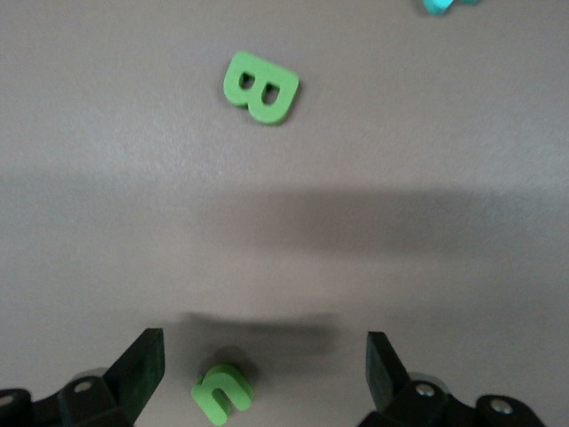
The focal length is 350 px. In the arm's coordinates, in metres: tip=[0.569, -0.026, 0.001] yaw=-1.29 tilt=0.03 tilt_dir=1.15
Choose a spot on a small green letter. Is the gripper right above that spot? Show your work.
Small green letter: pixel (245, 66)
Where the gripper would land: (266, 343)
Offset right in the picture ~ -0.006 m
Offset up in the picture ~ 0.129 m
Picture right, in the arm's axes = (cos(yaw), sin(yaw)) = (cos(-1.29), sin(-1.29)) = (0.277, -0.961)
Picture up, in the arm's axes = (-sin(yaw), cos(yaw)) = (0.961, 0.277)
Move = offset right * picture right + offset up * picture up = -0.006 * (0.277, -0.961) + 0.129 * (0.961, 0.277) = (0.122, 0.041) m
New position = tip + move = (0.569, -0.026) + (0.122, 0.041) = (0.691, 0.015) m
Distance to move = sqrt(0.122**2 + 0.041**2) = 0.129 m
Lined up (within 0.02 m)? 0.129 >= 0.02, so no
